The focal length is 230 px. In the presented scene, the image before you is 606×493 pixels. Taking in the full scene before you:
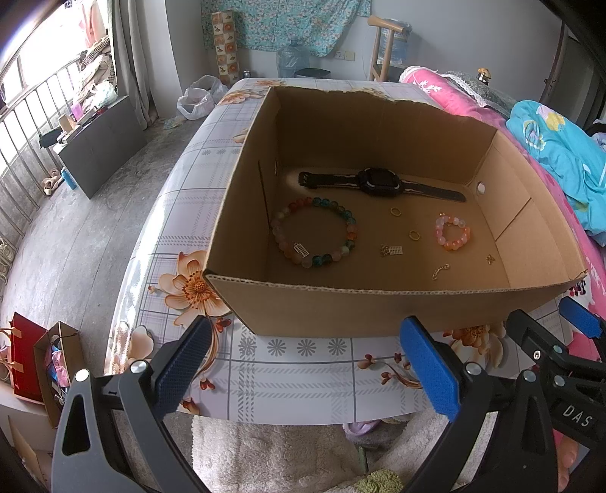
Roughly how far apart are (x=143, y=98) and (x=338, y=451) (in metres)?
1.97

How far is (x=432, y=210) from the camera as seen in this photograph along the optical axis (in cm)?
25.0

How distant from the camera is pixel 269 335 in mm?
175

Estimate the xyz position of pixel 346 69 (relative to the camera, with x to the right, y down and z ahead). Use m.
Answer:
(0.359, -1.523, 1.442)

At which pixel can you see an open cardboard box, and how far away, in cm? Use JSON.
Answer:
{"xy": [379, 307], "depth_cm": 9.9}

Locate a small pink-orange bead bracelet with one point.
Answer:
[452,233]

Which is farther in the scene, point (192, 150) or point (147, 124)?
point (147, 124)

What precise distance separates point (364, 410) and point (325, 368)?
4.8cm

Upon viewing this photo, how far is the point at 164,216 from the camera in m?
0.24

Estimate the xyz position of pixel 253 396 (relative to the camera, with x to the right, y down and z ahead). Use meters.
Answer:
(-0.038, 0.108, 0.155)

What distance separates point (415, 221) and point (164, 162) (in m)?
1.29

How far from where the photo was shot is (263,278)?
19.6 centimetres

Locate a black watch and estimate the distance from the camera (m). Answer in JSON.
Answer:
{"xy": [379, 182], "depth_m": 0.252}

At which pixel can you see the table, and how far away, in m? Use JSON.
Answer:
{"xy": [288, 379], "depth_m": 0.163}

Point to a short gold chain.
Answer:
(440,271)

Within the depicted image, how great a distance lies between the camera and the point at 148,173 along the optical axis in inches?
39.66

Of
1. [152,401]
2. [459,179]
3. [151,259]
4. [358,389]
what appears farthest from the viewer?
[459,179]

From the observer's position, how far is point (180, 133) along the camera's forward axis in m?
1.19

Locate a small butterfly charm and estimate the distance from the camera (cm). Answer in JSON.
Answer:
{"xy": [490, 259], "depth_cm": 21.6}

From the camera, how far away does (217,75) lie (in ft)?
4.48

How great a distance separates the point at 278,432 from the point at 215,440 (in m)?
0.06

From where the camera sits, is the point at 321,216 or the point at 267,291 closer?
the point at 267,291

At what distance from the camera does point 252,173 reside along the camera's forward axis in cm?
14.9
